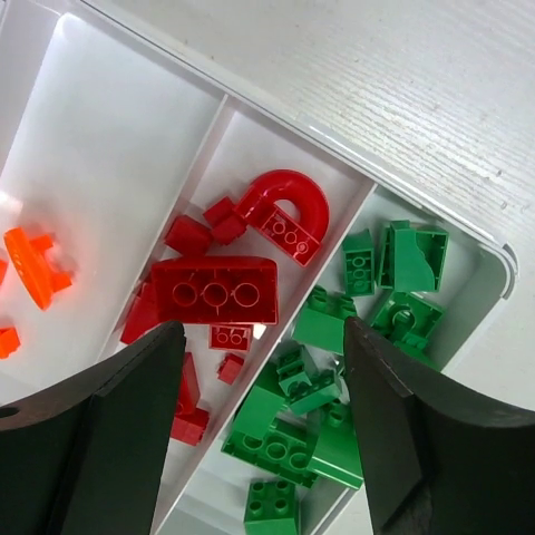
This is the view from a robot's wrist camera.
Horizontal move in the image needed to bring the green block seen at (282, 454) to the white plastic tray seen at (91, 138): left.
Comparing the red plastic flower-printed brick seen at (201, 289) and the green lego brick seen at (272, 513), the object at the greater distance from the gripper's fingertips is the green lego brick.
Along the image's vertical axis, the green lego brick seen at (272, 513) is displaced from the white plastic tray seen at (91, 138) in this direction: down.
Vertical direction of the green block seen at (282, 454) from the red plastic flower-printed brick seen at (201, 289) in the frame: down
